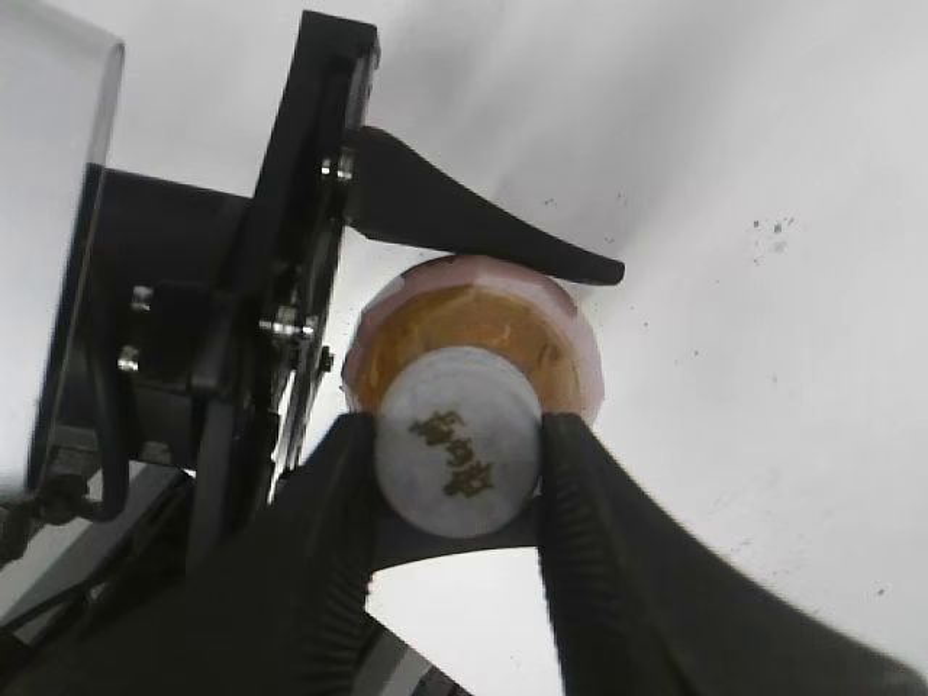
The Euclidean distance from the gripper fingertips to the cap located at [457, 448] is 2.0cm.
